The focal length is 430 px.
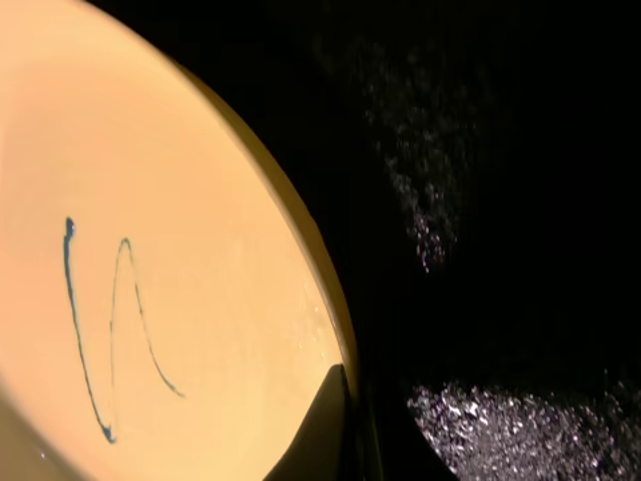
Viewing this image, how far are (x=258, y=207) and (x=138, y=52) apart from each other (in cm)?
4.7

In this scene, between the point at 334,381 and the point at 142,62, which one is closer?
the point at 334,381

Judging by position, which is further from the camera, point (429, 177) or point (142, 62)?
point (142, 62)

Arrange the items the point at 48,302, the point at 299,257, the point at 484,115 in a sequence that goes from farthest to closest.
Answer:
the point at 48,302
the point at 299,257
the point at 484,115

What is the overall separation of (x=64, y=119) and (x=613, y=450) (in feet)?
0.52

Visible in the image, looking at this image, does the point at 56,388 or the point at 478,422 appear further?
the point at 56,388

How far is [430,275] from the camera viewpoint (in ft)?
0.29

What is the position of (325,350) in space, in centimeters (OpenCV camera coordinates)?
(0.1, 2.6, 10.1)

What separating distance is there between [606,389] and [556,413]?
0.037 feet

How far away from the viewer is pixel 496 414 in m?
0.09

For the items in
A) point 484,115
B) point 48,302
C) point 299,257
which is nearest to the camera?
point 484,115

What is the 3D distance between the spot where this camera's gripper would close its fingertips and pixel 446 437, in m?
0.03

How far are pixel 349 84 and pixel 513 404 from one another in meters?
0.07

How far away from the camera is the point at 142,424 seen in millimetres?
149

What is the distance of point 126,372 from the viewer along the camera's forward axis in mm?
145

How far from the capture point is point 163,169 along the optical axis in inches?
4.41

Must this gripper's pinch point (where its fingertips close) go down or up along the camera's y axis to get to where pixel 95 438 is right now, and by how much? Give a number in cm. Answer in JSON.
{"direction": "down", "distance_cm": 4.0}

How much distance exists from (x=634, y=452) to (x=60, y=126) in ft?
0.53

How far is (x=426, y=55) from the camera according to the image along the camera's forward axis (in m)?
0.08

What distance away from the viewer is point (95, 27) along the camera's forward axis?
0.354 ft

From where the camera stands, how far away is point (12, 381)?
0.602 ft

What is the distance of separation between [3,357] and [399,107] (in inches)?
7.45

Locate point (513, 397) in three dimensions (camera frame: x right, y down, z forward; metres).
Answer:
(0.041, 0.033, 0.089)

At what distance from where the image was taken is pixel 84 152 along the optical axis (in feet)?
0.41

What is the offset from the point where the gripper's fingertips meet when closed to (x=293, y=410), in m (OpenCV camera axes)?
(-0.012, 0.010, 0.018)

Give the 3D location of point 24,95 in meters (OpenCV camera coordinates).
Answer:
(-0.087, -0.043, 0.132)

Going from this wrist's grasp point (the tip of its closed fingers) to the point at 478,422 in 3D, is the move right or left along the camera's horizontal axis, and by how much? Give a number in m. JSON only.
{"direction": "right", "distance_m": 0.030}
